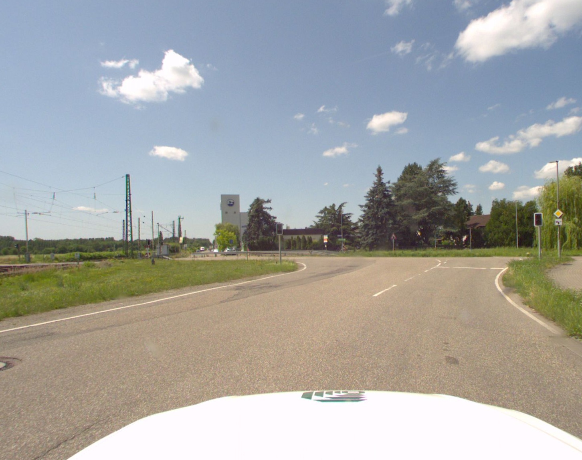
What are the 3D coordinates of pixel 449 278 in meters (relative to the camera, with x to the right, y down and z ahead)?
(6.39, 1.93, 14.96)

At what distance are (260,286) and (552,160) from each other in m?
22.0

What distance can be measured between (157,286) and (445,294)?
1042cm

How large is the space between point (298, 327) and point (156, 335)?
2381mm

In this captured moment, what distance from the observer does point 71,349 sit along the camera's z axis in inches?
230

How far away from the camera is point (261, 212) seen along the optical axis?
6986cm

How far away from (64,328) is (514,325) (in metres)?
8.21

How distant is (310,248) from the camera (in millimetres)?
64297

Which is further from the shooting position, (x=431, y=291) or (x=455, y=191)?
(x=455, y=191)

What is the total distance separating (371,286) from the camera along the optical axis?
13028mm

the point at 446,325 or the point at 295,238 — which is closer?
the point at 446,325

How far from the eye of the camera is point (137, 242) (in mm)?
51760

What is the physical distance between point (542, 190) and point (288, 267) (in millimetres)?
38398

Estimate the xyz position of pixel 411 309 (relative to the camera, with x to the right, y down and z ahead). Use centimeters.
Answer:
(279, 180, 859)

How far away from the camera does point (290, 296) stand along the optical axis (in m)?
11.0

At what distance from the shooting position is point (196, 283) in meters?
15.7

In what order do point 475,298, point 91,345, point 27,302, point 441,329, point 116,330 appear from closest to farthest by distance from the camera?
point 91,345
point 441,329
point 116,330
point 475,298
point 27,302

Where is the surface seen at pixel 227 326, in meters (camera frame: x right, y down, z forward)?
(-1.12, 1.75, 7.23)

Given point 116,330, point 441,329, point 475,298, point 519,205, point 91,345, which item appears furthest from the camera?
point 519,205

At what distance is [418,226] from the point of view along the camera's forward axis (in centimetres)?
6641

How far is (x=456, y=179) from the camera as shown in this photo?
66.8 m

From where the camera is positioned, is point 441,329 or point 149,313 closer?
point 441,329

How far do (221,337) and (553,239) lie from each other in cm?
4980
